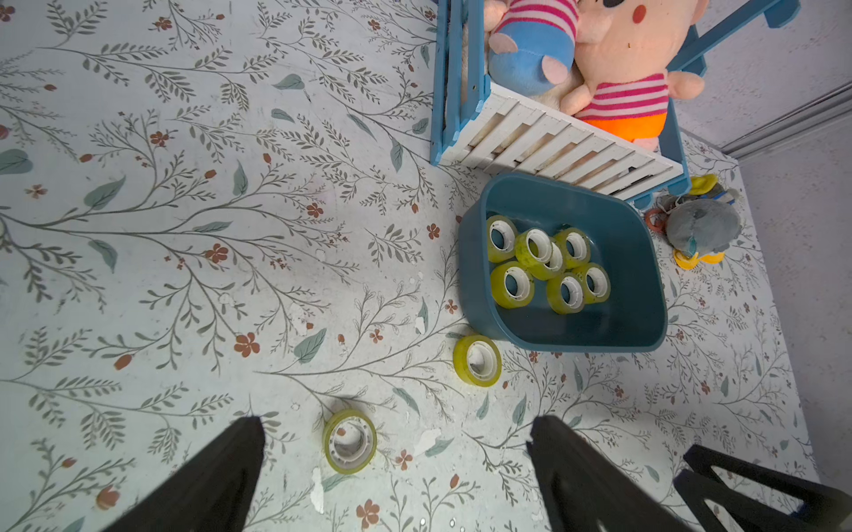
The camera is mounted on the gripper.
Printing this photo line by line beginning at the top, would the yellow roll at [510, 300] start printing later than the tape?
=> no
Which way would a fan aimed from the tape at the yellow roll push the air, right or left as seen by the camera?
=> right
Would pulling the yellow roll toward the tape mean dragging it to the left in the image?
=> yes
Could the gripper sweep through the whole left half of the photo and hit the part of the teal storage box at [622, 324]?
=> no
